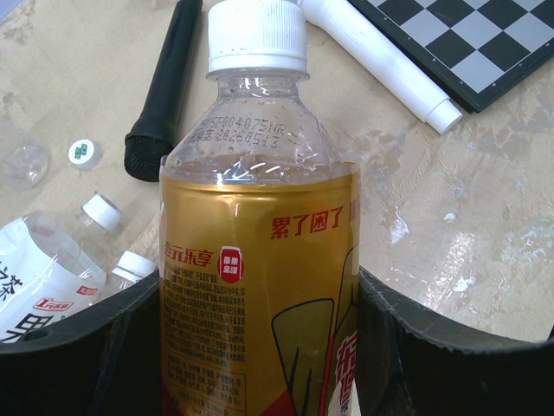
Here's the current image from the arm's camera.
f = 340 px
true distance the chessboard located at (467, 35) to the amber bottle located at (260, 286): 36.8 centimeters
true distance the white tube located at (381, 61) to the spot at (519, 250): 21.3 centimeters
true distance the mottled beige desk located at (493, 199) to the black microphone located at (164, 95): 32.5 centimeters
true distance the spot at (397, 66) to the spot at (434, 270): 19.4 centimeters
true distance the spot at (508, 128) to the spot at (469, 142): 4.1 centimeters
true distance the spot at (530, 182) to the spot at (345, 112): 18.2 centimeters
